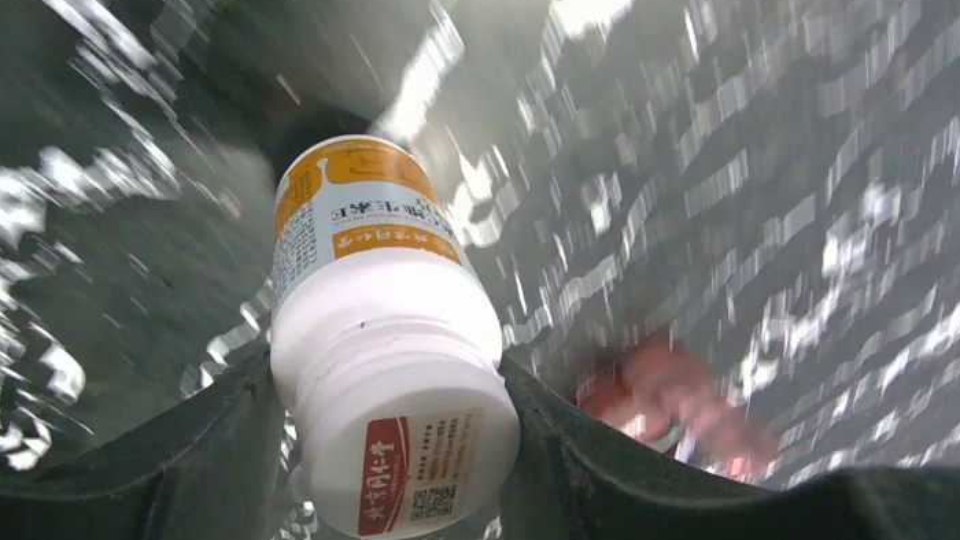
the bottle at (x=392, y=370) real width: 4.7 cm
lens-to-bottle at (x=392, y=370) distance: 9.5 cm
